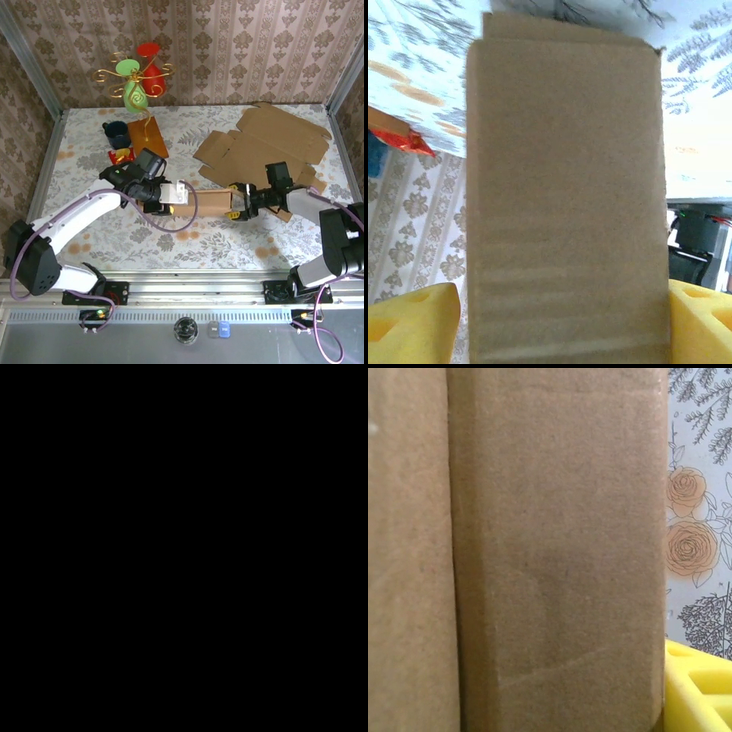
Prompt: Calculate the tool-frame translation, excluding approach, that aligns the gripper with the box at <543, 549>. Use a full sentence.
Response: The end effector points straight at the box at <543, 549> after shifting 0.2 in to the left and 1.8 in up.

